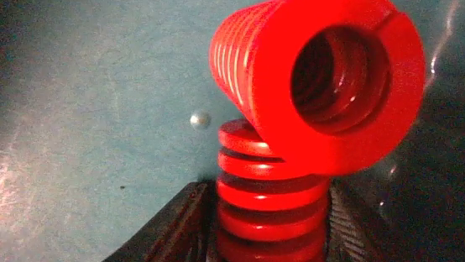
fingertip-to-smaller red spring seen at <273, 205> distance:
0.9 in
